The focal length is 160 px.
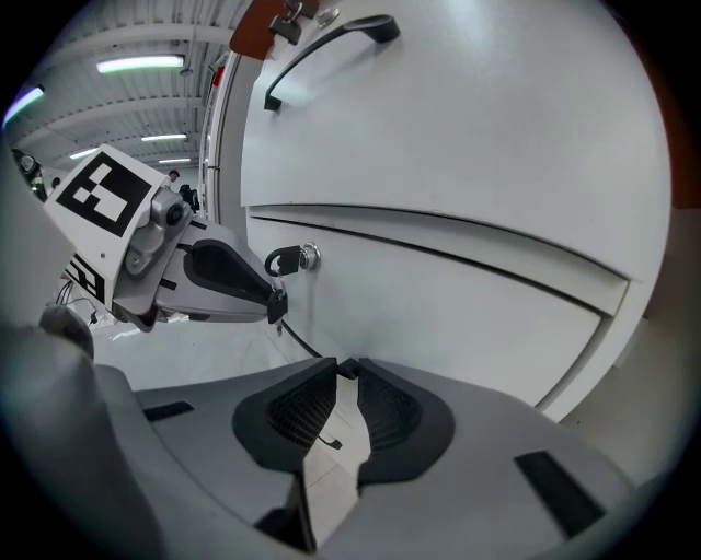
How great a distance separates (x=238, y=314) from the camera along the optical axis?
0.408 feet

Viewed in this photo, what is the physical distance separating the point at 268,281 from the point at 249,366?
464mm

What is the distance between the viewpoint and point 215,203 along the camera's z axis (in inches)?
26.72

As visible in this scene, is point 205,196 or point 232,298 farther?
point 205,196

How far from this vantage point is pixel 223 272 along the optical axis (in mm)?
149

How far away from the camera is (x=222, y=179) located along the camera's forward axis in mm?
657

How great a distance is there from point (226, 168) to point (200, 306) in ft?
3.108

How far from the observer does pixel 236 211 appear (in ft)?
2.530

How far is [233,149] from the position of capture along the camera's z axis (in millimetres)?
628

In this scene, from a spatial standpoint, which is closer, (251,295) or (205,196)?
(251,295)

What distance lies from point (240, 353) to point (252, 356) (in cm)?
4.7

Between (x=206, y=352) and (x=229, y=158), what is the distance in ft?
2.977

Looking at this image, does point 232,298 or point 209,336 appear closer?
point 232,298

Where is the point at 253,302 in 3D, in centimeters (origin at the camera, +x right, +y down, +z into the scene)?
(-8.6, 2.2, 13.7)

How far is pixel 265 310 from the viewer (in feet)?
0.478

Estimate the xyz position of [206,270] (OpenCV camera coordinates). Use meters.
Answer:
(-0.144, -0.007, 0.138)

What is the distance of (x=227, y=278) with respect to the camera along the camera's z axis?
0.500 ft
